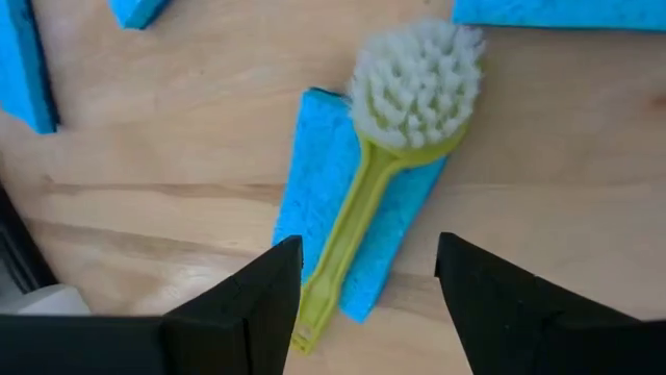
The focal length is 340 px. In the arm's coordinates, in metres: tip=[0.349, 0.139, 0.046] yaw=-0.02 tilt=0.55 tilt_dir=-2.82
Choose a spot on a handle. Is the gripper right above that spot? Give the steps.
Handle: pixel (350, 231)
Spot straight below the gripper: (401, 202)
Error right in the picture ~ -0.018 m
Error up in the picture ~ -0.015 m
Picture right, in the arm's axes = (cos(yaw), sin(yaw)) = (cos(-0.02), sin(-0.02)) = (1.000, -0.020)
Picture up, in the arm's axes = (-sin(yaw), cos(yaw)) = (0.020, 1.000)
Move = error right * picture right + error up * picture up = -0.018 * (1.000, -0.020) + (-0.015) * (0.020, 1.000) = (-0.018, -0.015) m
Goal = tip + move = (0.349, 0.139) + (-0.018, -0.015) = (0.331, 0.124) m
Length of the move = sqrt((-0.018)**2 + (-0.015)**2) = 0.023 m
Lined up (within 0.02 m)? 0.023 >= 0.02, so no
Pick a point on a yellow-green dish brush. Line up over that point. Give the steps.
Yellow-green dish brush: pixel (359, 198)
Spot straight below the gripper: (401, 202)
Error right in the picture ~ -0.014 m
Error up in the picture ~ 0.003 m
Picture right, in the arm's axes = (cos(yaw), sin(yaw)) = (cos(-0.02), sin(-0.02)) = (1.000, -0.020)
Picture up, in the arm's axes = (-sin(yaw), cos(yaw)) = (0.020, 1.000)
Move = error right * picture right + error up * picture up = -0.014 * (1.000, -0.020) + 0.003 * (0.020, 1.000) = (-0.014, 0.003) m
Goal = tip + move = (0.349, 0.139) + (-0.014, 0.003) = (0.335, 0.142) m
Length of the move = sqrt((-0.014)**2 + 0.003**2) = 0.014 m
Lined up before the move (within 0.02 m)? 0.014 < 0.02, so yes
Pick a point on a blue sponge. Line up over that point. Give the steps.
Blue sponge: pixel (313, 177)
Spot straight below the gripper: (401, 202)
Error right in the picture ~ -0.041 m
Error up in the picture ~ 0.000 m
Picture right, in the arm's axes = (cos(yaw), sin(yaw)) = (cos(-0.02), sin(-0.02)) = (1.000, -0.020)
Picture up, in the arm's axes = (-sin(yaw), cos(yaw)) = (0.020, 1.000)
Move = error right * picture right + error up * picture up = -0.041 * (1.000, -0.020) + 0.000 * (0.020, 1.000) = (-0.041, 0.001) m
Goal = tip + move = (0.349, 0.139) + (-0.041, 0.001) = (0.308, 0.140) m
Length of the move = sqrt((-0.041)**2 + 0.001**2) = 0.041 m
Lined up before the move (within 0.02 m)? 0.041 >= 0.02, so no
